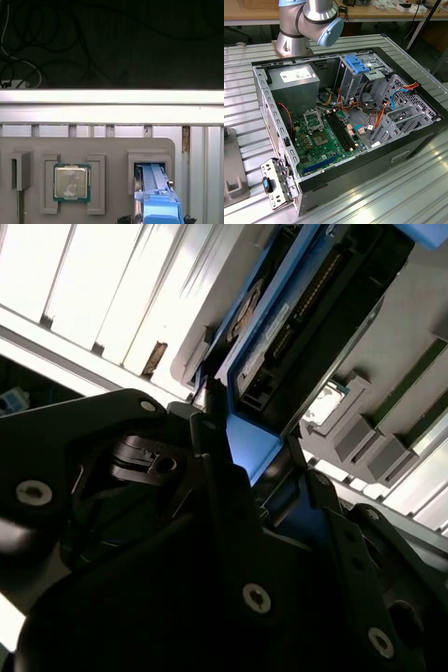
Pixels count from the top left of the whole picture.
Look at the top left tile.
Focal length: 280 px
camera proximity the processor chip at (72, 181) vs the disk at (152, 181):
disk
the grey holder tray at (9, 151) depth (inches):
11
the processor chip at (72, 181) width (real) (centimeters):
4
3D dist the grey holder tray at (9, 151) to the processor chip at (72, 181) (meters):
0.07
